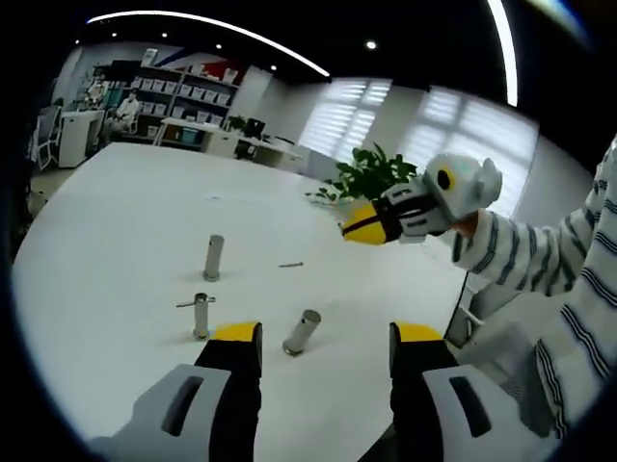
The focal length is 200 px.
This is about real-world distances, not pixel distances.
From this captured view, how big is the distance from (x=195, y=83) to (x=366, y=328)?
5424 mm

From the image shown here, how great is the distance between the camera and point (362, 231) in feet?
0.768

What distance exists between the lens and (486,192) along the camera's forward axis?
15.9 cm

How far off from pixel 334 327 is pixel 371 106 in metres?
3.639

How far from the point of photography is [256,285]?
29.0cm

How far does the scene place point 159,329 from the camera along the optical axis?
14.8 cm

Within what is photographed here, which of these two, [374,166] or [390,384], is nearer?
[390,384]

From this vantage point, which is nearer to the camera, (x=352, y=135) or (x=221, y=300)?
(x=221, y=300)

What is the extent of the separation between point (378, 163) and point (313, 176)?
667mm

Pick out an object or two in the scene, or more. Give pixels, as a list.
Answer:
- striped sleeve (559,279)

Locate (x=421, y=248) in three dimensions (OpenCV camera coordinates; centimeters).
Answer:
(54.2, 7.0, 102.8)

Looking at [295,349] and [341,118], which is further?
[341,118]

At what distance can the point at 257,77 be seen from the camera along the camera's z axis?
156.97 inches

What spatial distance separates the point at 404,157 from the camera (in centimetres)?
250.9

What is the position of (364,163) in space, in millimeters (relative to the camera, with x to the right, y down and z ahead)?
(205, -354, 936)

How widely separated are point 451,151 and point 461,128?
0.380m

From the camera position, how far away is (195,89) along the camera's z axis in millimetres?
3052

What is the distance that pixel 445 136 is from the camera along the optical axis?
2.071 m
